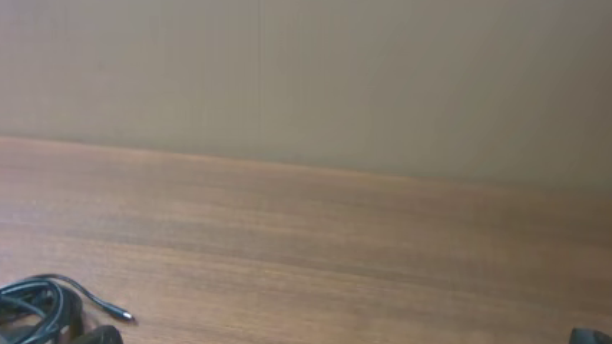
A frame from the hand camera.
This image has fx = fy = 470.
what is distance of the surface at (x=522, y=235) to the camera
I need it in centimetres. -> 47.5 centimetres
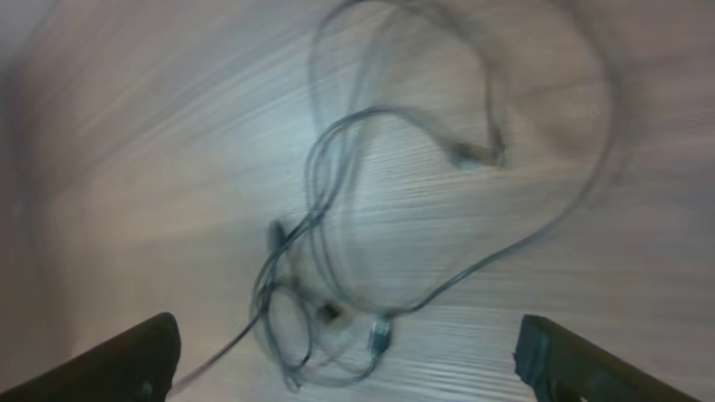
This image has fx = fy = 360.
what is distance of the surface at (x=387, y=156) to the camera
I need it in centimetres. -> 27.9 centimetres
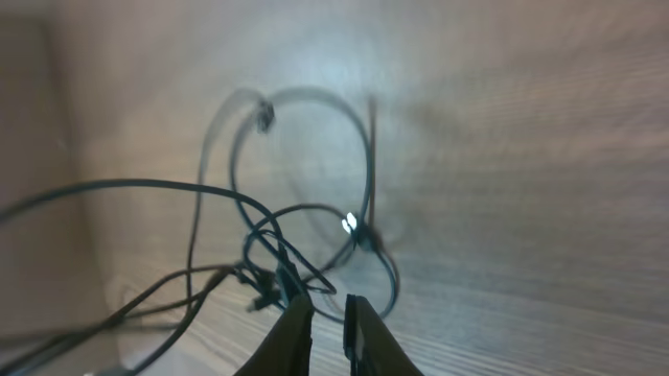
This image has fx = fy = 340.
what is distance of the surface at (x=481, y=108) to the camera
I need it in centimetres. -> 19.7 centimetres
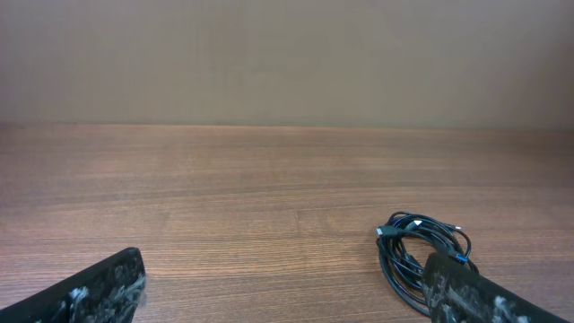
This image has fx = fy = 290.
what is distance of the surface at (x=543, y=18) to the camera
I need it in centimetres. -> 58.9 centimetres
